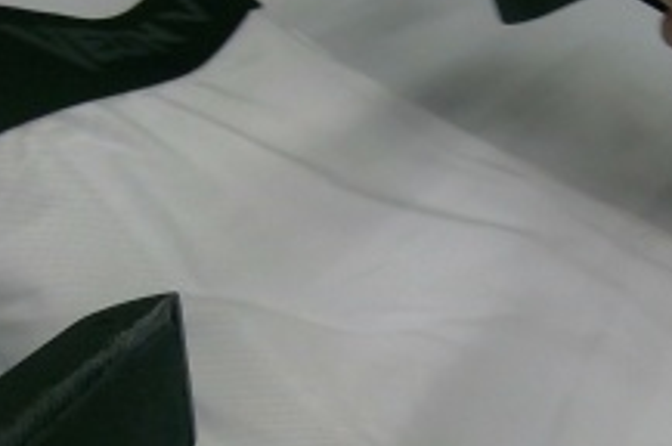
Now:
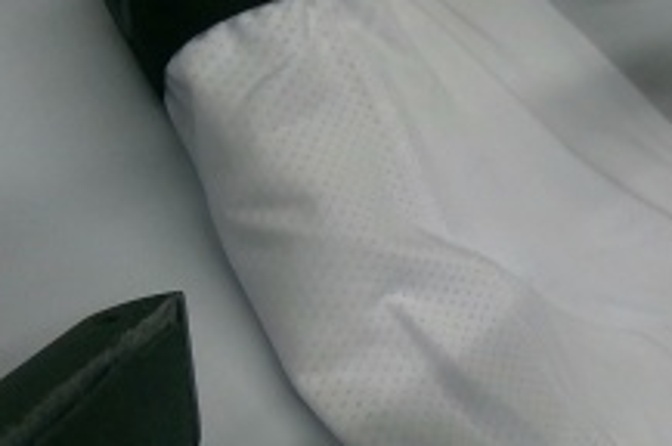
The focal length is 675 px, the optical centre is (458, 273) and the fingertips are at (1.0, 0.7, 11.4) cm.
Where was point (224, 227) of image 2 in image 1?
out of view
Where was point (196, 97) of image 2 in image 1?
out of view
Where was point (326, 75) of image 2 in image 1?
[49, 187]
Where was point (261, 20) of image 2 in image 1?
out of view
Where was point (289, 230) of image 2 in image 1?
[29, 317]
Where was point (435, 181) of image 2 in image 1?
[182, 246]
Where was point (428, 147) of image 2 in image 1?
[176, 218]
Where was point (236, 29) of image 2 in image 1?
out of view
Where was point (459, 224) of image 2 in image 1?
[210, 277]
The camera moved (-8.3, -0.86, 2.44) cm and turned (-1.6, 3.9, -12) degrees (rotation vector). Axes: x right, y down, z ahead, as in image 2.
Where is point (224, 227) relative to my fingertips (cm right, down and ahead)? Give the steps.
Same point in image 1: out of view, so can't triangulate
Depth by eye ≈ 13.4 cm
Right of the camera = (x - centre x) * depth / focal length = (224 - 458) * 13.4 / 675 = -4.6 cm
Down from the camera = (y - centre y) * depth / focal length = (227 - 273) * 13.4 / 675 = -0.9 cm
Offset = (right, down, depth) - fingertips = (-4.6, -0.9, 13.4) - (1.0, 0.7, 11.4) = (-5.6, -1.6, 2.0) cm
Between the fingers? no
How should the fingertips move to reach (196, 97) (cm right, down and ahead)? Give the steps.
Same point in image 1: out of view, so can't triangulate
Depth by eye ≈ 13.1 cm
Right of the camera = (x - centre x) * depth / focal length = (196 - 458) * 13.1 / 675 = -5.1 cm
Down from the camera = (y - centre y) * depth / focal length = (97 - 273) * 13.1 / 675 = -3.4 cm
Offset = (right, down, depth) - fingertips = (-5.1, -3.4, 13.1) - (1.0, 0.7, 11.4) = (-6.1, -4.1, 1.7) cm
Between the fingers? no
